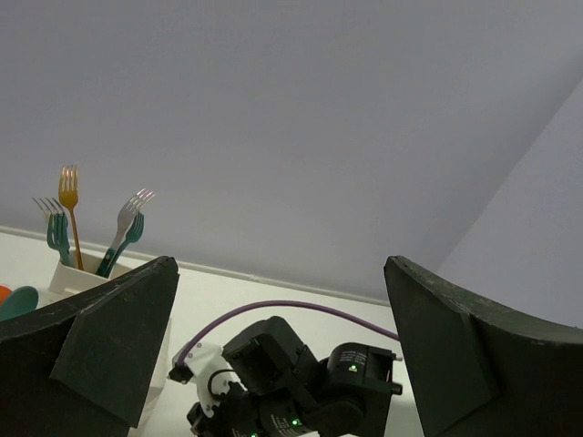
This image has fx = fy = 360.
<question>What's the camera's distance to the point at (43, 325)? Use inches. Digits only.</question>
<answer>3</answer>
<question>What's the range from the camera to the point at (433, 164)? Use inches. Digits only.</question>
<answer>34</answer>
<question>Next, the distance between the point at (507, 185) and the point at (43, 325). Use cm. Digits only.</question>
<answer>109</answer>
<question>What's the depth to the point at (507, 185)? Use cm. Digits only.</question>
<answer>95</answer>
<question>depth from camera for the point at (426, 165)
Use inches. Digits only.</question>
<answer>34</answer>
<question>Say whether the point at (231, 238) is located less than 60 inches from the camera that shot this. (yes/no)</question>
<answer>yes</answer>
